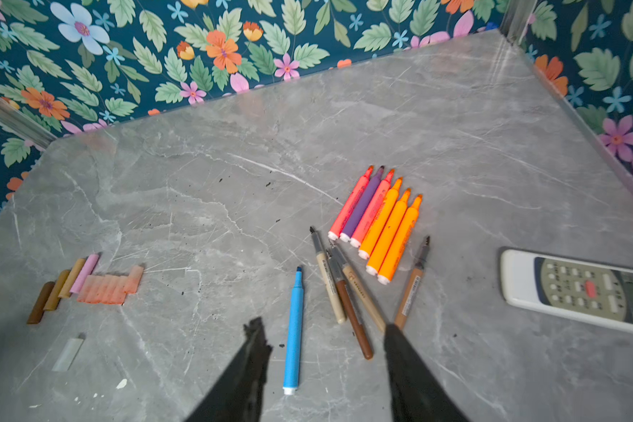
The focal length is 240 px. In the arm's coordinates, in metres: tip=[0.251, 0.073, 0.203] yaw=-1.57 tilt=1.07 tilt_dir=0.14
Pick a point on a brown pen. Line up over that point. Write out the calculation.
Brown pen: pixel (419, 270)
Going straight down, the gripper lands at: (366, 361)
Error right in the image ~ 0.069 m
Error up in the image ~ 0.082 m
Image right, in the arm's axes = (cos(yaw), sin(yaw)) = (cos(-1.57), sin(-1.57)) = (0.001, -1.000)
Image up, in the arm's axes = (-sin(yaw), cos(yaw)) = (1.000, 0.001)
Move = error right * image right + error up * image up = 0.069 * (0.001, -1.000) + 0.082 * (1.000, 0.001) = (0.082, -0.069) m
Target = tip + move = (0.251, 0.073) + (0.082, -0.069) = (0.333, 0.004) m
Length of the move = sqrt(0.082**2 + (-0.069)**2) = 0.107 m
Already lined up (within 0.02 m)? 0.107 >= 0.02, so no
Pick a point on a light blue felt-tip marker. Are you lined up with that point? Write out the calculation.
Light blue felt-tip marker: pixel (297, 293)
Going straight down, the gripper lands at: (366, 361)
Error right in the image ~ -0.076 m
Error up in the image ~ 0.066 m
Image right, in the arm's axes = (cos(yaw), sin(yaw)) = (cos(-1.57), sin(-1.57)) = (0.001, -1.000)
Image up, in the arm's axes = (-sin(yaw), cos(yaw)) = (1.000, 0.001)
Move = error right * image right + error up * image up = -0.076 * (0.001, -1.000) + 0.066 * (1.000, 0.001) = (0.066, 0.076) m
Target = tip + move = (0.251, 0.073) + (0.066, 0.076) = (0.317, 0.149) m
Length of the move = sqrt(0.066**2 + 0.076**2) = 0.101 m
Lined up (within 0.02 m)? 0.101 >= 0.02, so no
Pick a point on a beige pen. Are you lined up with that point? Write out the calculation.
Beige pen: pixel (328, 279)
Going straight down, the gripper lands at: (366, 361)
Error right in the image ~ -0.038 m
Error up in the image ~ 0.081 m
Image right, in the arm's axes = (cos(yaw), sin(yaw)) = (cos(-1.57), sin(-1.57)) = (0.001, -1.000)
Image up, in the arm's axes = (-sin(yaw), cos(yaw)) = (1.000, 0.001)
Move = error right * image right + error up * image up = -0.038 * (0.001, -1.000) + 0.081 * (1.000, 0.001) = (0.081, 0.038) m
Target = tip + move = (0.251, 0.073) + (0.081, 0.038) = (0.332, 0.111) m
Length of the move = sqrt(0.081**2 + 0.038**2) = 0.089 m
Lined up (within 0.02 m)? 0.089 >= 0.02, so no
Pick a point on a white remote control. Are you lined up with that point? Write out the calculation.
White remote control: pixel (596, 293)
Going straight down, the gripper lands at: (366, 361)
Error right in the image ~ 0.220 m
Error up in the image ~ 0.049 m
Image right, in the arm's axes = (cos(yaw), sin(yaw)) = (cos(-1.57), sin(-1.57)) = (0.001, -1.000)
Image up, in the arm's axes = (-sin(yaw), cos(yaw)) = (1.000, 0.001)
Move = error right * image right + error up * image up = 0.220 * (0.001, -1.000) + 0.049 * (1.000, 0.001) = (0.049, -0.220) m
Target = tip + move = (0.251, 0.073) + (0.049, -0.220) = (0.300, -0.147) m
Length of the move = sqrt(0.049**2 + (-0.220)**2) = 0.225 m
Lined up (within 0.02 m)? 0.225 >= 0.02, so no
